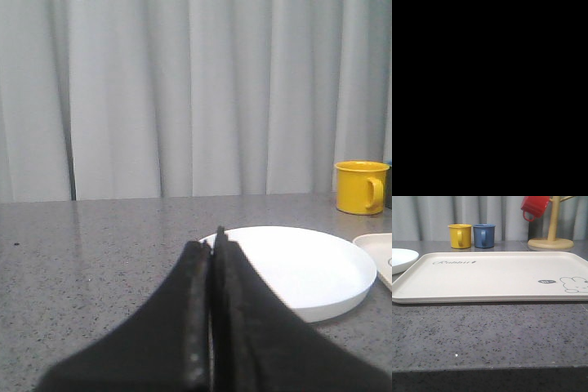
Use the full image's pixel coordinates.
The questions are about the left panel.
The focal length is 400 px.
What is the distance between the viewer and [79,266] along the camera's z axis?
449 millimetres

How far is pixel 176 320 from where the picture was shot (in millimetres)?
76

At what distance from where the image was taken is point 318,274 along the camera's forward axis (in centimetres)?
39.6

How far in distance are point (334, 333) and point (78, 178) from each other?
528 millimetres

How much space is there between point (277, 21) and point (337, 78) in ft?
0.474

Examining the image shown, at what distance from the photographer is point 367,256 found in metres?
0.387

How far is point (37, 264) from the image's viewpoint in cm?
45.9

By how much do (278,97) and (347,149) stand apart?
0.503 feet

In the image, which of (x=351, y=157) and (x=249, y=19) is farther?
(x=351, y=157)

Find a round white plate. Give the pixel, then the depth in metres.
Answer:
[303, 270], 0.407 metres

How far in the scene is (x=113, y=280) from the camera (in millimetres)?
411

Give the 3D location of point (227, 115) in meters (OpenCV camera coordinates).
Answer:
(0.054, -0.139, 0.682)

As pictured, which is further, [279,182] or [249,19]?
[279,182]

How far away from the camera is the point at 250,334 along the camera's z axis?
71mm

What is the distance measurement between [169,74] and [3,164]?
1.080 feet

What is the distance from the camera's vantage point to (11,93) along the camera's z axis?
26.38 inches

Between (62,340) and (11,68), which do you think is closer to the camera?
(62,340)

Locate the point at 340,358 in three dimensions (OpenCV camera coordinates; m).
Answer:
(0.023, 0.026, 0.064)
